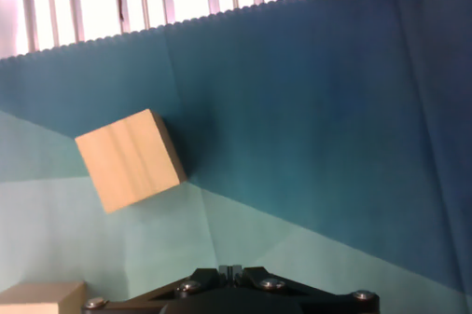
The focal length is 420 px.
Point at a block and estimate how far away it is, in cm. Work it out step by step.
Pixel: (128, 152)
Opposite edges: (115, 122), (146, 197)
Span in pixels = √((146 − 115)² + (197 − 122)²) = 81 px
Physical span ≈ 5.9 cm
Depth = focal length × physical span ÷ span in pixels = 420 × 5.9 ÷ 81 = 30.6 cm
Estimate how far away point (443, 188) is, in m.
0.37
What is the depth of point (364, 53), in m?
0.37
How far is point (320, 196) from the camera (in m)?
0.37
